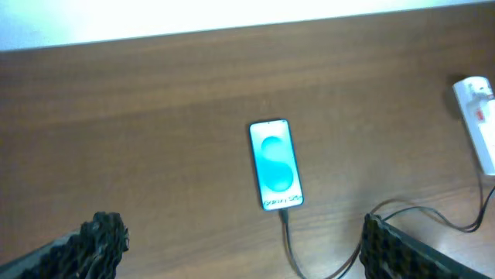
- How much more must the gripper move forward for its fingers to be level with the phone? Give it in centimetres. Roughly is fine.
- 32 cm
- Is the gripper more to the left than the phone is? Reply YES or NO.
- YES
